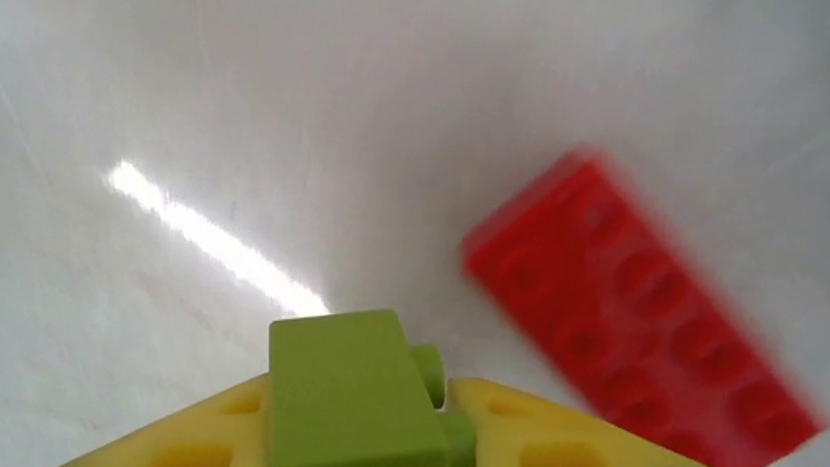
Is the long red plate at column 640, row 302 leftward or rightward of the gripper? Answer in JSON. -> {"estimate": "right"}
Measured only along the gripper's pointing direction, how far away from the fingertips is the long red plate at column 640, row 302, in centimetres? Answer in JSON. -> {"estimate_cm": 2.0}
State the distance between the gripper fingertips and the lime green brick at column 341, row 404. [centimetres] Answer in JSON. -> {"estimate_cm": 2.6}
